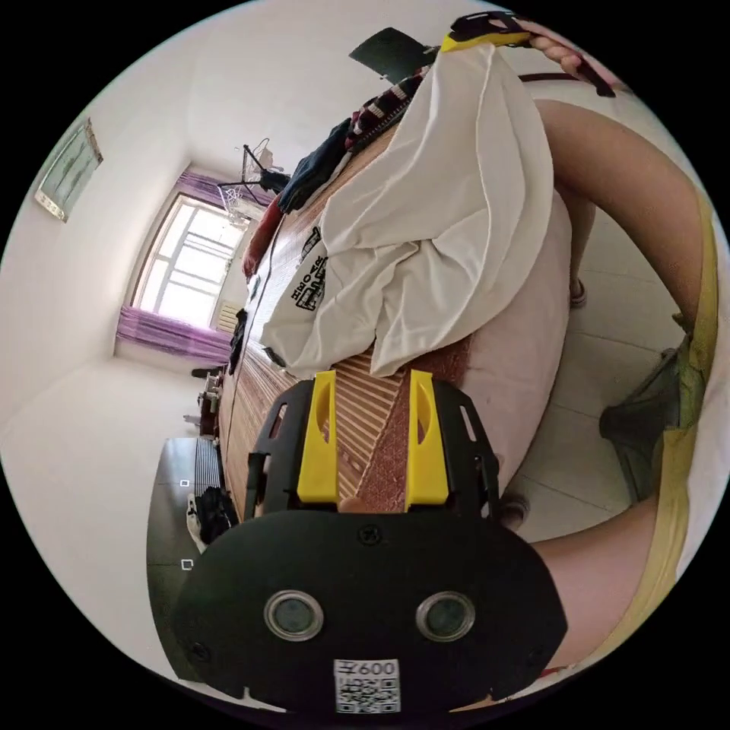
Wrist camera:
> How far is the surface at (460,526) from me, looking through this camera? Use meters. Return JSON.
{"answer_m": 0.047}
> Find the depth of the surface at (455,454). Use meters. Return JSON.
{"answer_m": 0.075}
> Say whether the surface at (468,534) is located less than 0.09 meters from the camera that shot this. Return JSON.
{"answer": true}
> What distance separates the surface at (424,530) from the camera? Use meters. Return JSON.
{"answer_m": 0.047}
